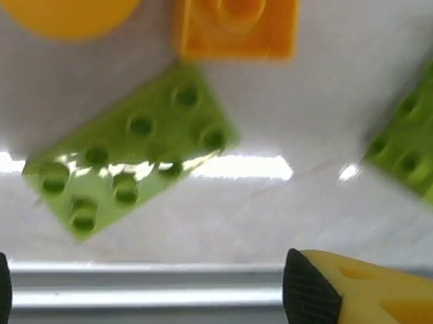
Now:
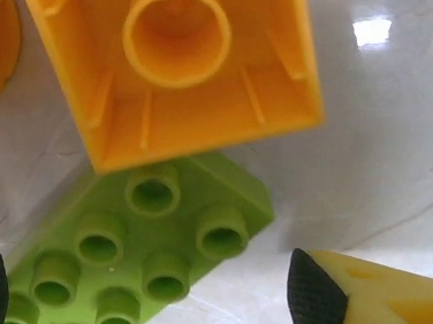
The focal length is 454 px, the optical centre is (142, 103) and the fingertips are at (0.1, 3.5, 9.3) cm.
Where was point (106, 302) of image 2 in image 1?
[121, 182]
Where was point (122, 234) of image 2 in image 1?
[157, 123]
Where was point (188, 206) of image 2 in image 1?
[200, 114]
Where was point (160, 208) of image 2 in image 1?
[186, 110]
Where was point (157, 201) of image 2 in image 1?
[186, 105]
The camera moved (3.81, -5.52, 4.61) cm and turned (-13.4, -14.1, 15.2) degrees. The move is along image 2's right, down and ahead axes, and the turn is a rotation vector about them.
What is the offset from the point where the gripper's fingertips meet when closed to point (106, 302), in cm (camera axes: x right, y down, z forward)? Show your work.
Match in image 1: (121, 182)
Lens distortion: small
Without the rotation = (121, 182) rotated by (13.4, 14.1, -15.2) degrees = (240, 64)
Disparity in y = 64 − 302 = -238 px
Pixels from centre = 64 − 103 = -39 px
Depth = (focal length × move down − pixels from centre × move ahead) ÷ disparity = (454 × (-5.52) − (-39) × 4.61) ÷ (-238) = (-2506.08 − (-179.79)) ÷ (-238) = -2326.29 ÷ (-238) = 9.8 cm
Right of the camera = (x − centre x) × depth ÷ focal length = (106 − 142) × 9.8 ÷ 454 = -0.8 cm
Down from the camera = (y − centre y) × depth ÷ focal length = (302 − 103) × 9.8 ÷ 454 = 4.3 cm
From the fingertips = (right, down, depth) − fingertips = (-0.8, 4.3, 9.8) − (0.1, 3.5, 9.3) = (-0.9, 0.8, 0.5) cm
Would closing now pinch that exact spot? yes
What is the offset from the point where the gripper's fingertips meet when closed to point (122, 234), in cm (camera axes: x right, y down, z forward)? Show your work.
Match in image 1: (157, 123)
Lens distortion: small
Without the rotation = (157, 123) rotated by (13.4, 14.1, -15.2) degrees = (263, -5)
Disparity in y = -5 − 234 = -239 px
Pixels from centre = -5 − 103 = -108 px
Depth = (focal length × move down − pixels from centre × move ahead) ÷ disparity = (454 × (-5.52) − (-108) × 4.61) ÷ (-239) = (-2506.08 − (-497.88)) ÷ (-239) = -2008.2 ÷ (-239) = 8.4 cm
Right of the camera = (x − centre x) × depth ÷ focal length = (122 − 142) × 8.4 ÷ 454 = -0.4 cm
Down from the camera = (y − centre y) × depth ÷ focal length = (234 − 103) × 8.4 ÷ 454 = 2.4 cm
From the fingertips = (right, down, depth) − fingertips = (-0.4, 2.4, 8.4) − (0.1, 3.5, 9.3) = (-0.5, -1.1, -0.9) cm
Would closing now pinch that exact spot? maybe
